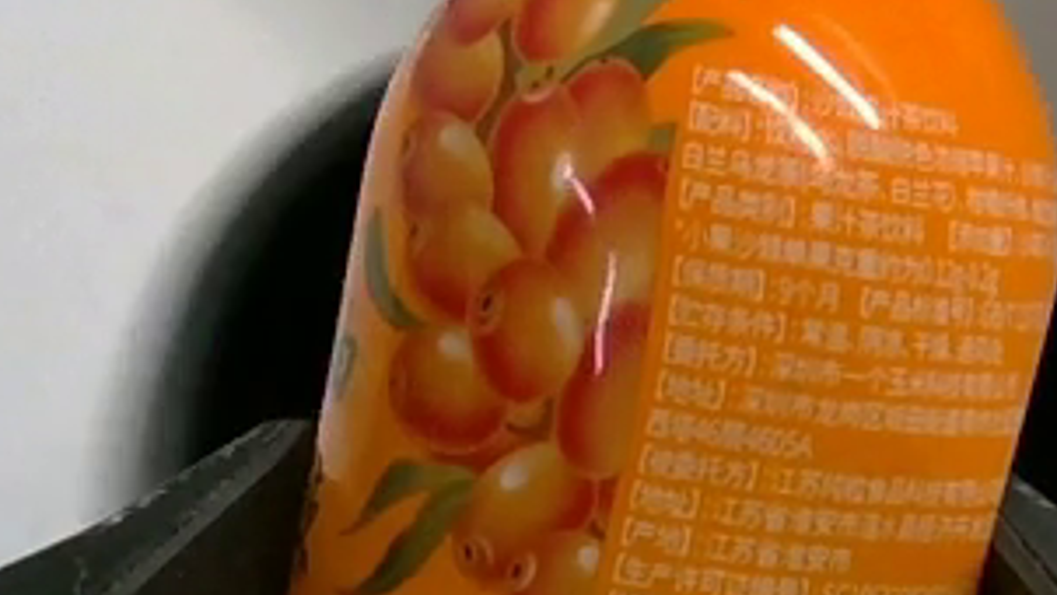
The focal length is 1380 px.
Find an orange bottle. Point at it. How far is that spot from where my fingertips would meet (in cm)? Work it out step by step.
Where the fingertips would meet: pixel (611, 471), depth ≈ 14.9 cm
Orange bottle: pixel (670, 407), depth ≈ 10.1 cm
Ahead = object depth - fingertip depth = 10.1 - 14.9 = -4.8 cm
Right of the fingertips ≈ 0.6 cm
Down from the fingertips ≈ -1.0 cm
Straight-line distance = sqrt(ahead^2 + right^2 + down^2) = sqrt((-4.8)^2 + 0.6^2 + (-1.0)^2) = 4.9 cm
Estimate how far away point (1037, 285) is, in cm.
11.2
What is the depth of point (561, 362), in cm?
10.3
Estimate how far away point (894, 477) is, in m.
0.105
